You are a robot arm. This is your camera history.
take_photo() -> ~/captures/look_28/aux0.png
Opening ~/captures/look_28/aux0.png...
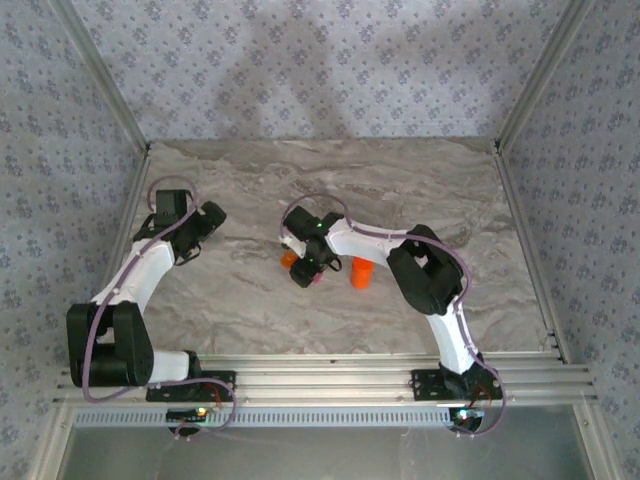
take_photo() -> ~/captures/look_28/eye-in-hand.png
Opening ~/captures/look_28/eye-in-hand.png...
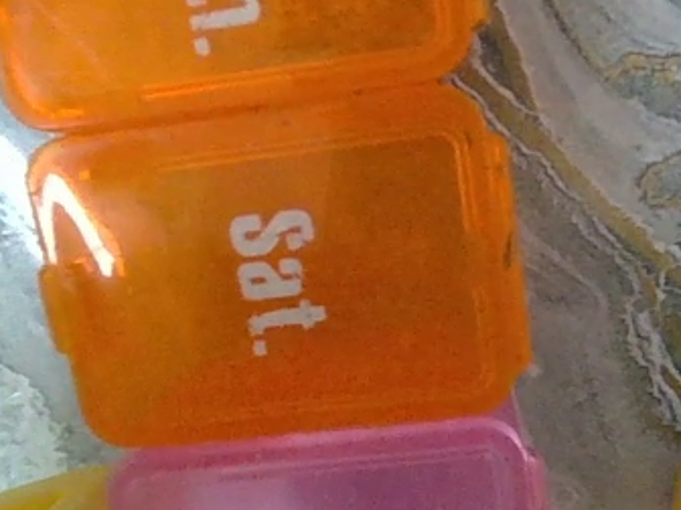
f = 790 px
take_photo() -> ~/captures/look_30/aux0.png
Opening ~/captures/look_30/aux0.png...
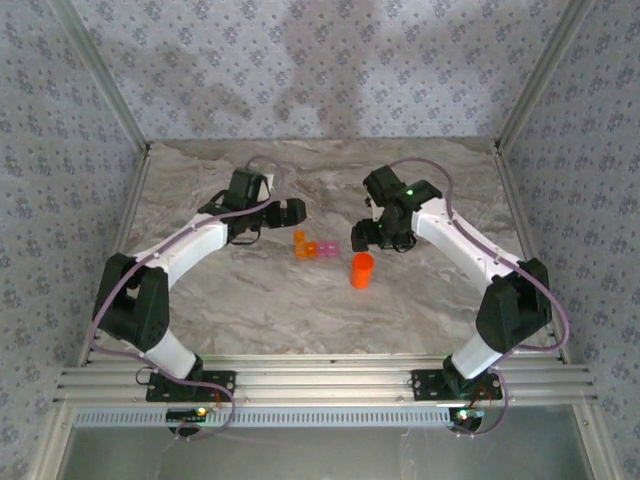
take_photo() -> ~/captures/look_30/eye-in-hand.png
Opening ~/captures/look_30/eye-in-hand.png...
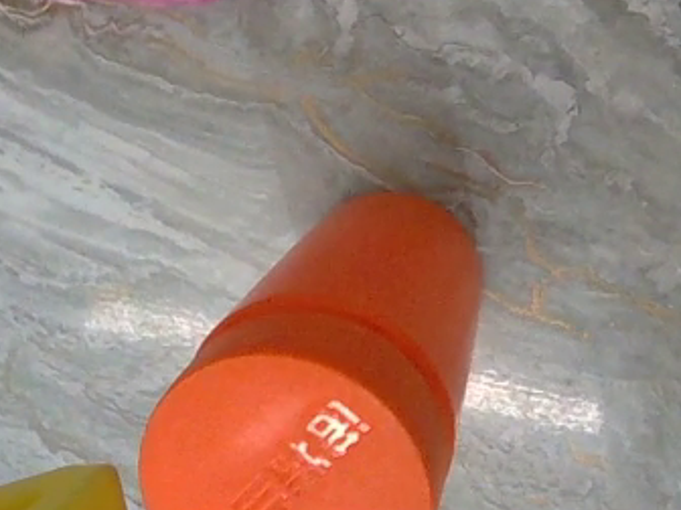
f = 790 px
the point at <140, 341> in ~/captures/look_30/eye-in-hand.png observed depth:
260 millimeters
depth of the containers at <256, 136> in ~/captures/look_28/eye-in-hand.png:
65 millimeters
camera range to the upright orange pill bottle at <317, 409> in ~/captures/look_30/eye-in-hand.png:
126 millimeters
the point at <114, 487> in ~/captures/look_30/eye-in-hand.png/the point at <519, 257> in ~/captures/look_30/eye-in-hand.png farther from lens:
the point at <519, 257> in ~/captures/look_30/eye-in-hand.png
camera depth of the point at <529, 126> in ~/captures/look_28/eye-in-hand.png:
83 millimeters
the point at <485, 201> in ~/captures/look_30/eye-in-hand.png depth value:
220 millimeters
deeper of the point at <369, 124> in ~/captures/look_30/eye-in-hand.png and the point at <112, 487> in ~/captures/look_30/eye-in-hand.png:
the point at <369, 124> in ~/captures/look_30/eye-in-hand.png
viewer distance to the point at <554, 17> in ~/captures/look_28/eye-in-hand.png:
80 millimeters
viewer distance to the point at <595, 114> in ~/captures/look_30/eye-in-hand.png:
205 millimeters
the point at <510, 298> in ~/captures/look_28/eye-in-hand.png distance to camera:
66 millimeters
